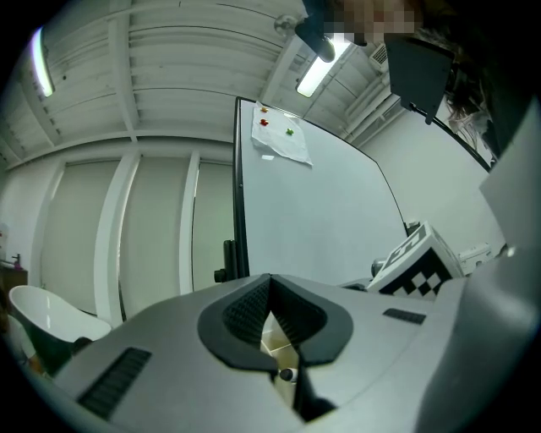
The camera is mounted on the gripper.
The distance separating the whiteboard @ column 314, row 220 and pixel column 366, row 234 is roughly 258 mm.
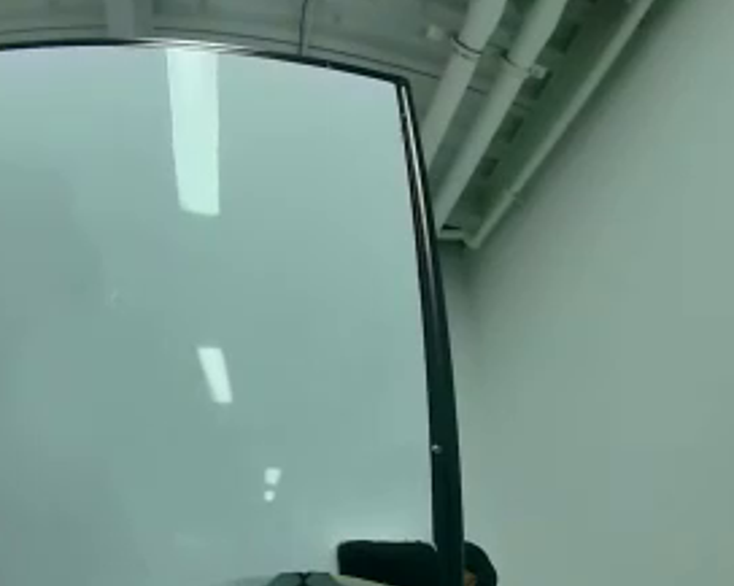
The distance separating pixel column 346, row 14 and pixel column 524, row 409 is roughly 1641 mm.
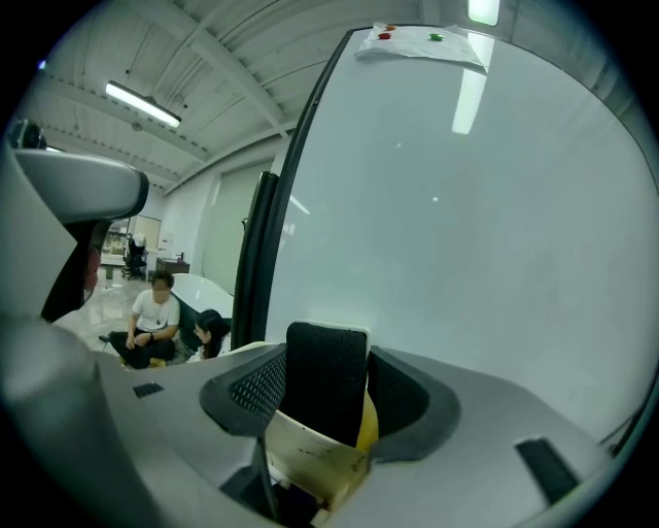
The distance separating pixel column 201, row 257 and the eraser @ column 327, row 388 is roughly 3392 mm.
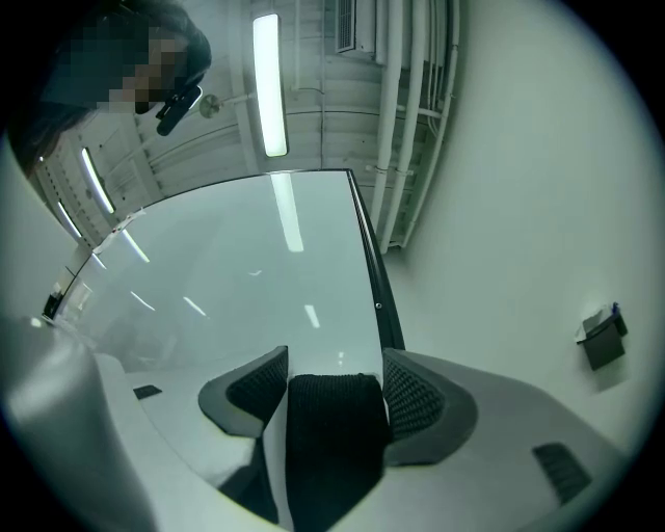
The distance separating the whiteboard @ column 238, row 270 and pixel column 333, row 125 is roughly 1625 mm.
